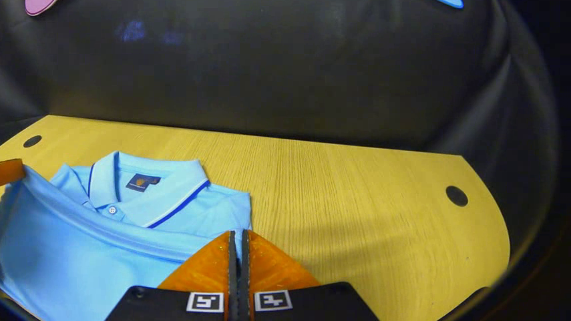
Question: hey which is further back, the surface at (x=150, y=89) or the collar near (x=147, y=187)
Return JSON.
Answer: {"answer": "surface at (x=150, y=89)"}

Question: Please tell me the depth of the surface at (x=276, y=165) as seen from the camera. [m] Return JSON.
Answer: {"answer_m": 0.318}

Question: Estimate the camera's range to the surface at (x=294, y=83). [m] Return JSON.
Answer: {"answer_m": 0.316}

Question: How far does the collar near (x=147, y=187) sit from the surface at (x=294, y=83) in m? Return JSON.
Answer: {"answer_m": 0.276}

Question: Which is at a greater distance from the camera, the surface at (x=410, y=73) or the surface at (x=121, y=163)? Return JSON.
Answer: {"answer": "surface at (x=410, y=73)"}

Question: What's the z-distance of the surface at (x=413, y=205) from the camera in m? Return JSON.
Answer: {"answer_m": 0.276}

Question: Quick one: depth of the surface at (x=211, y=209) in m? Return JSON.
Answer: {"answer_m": 0.225}

